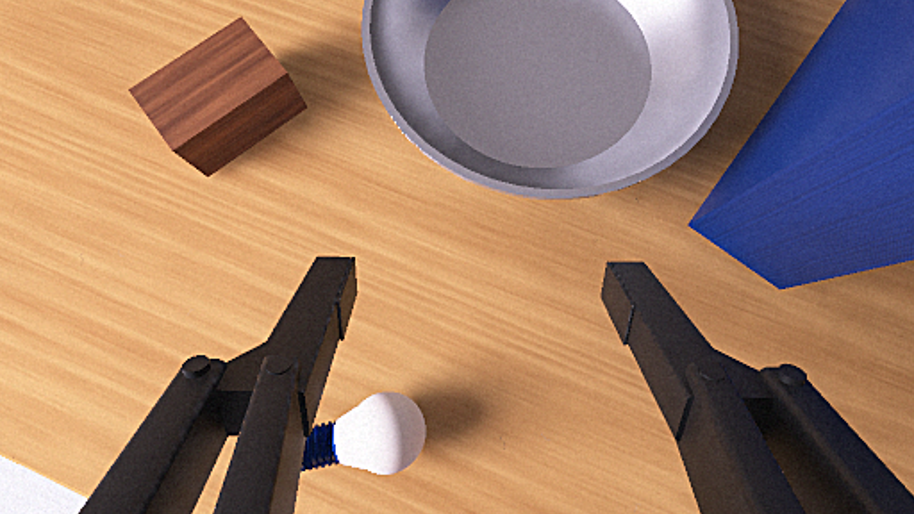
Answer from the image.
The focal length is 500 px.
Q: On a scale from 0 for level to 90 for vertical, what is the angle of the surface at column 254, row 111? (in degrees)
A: 90 degrees
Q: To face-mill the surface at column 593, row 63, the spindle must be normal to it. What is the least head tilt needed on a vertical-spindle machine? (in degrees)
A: 0 degrees
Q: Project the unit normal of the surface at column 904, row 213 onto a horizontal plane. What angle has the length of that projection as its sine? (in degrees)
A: 90 degrees
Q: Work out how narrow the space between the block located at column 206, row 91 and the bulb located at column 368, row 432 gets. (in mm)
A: 106 mm
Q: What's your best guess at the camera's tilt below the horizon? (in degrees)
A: 78 degrees
